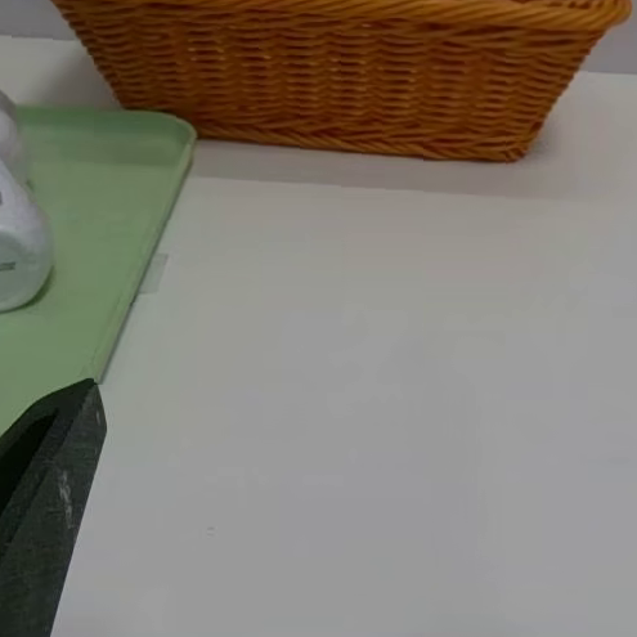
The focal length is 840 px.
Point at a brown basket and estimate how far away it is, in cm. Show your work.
Location: (412, 64)
Edges: (97, 66), (578, 66)
Span in pixels = 578 - 97 = 481 px
Real span: about 24.4 cm
Depth = focal length * real span / span in pixels = 840 * 24.4 / 481 = 42.6 cm
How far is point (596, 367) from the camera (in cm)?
31.8
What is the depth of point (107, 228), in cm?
37.2
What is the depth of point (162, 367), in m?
0.305
